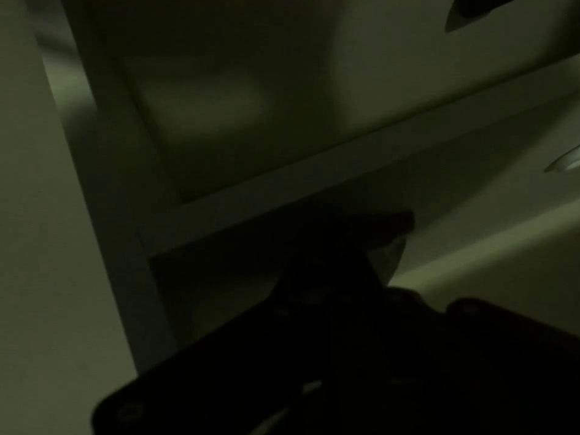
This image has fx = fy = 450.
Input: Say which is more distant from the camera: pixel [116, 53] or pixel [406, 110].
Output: pixel [406, 110]
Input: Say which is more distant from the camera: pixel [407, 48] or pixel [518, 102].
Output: pixel [407, 48]
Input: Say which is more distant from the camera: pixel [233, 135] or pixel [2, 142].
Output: pixel [233, 135]
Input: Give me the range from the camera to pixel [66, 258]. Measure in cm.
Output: around 49.7 centimeters
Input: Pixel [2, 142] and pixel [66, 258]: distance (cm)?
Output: around 19.7 centimeters
